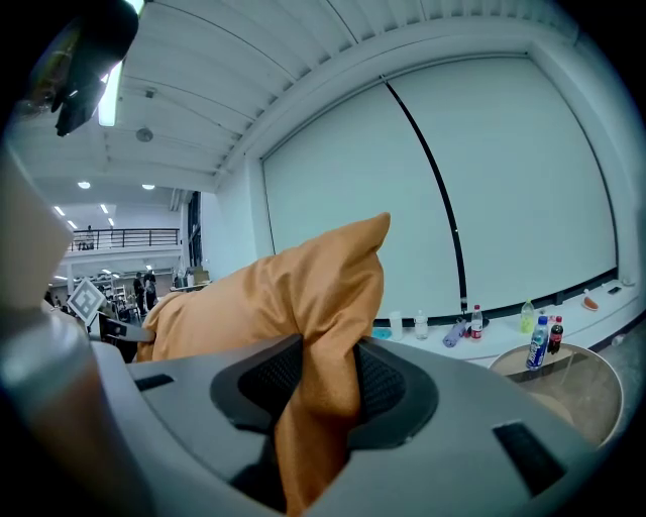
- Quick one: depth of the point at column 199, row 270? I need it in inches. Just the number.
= 88.6
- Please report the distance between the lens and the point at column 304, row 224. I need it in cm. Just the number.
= 149.5
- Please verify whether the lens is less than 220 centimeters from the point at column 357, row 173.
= Yes.
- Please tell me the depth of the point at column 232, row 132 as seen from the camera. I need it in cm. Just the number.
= 150.8
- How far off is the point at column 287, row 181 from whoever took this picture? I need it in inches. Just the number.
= 62.6
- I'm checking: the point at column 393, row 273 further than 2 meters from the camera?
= No.
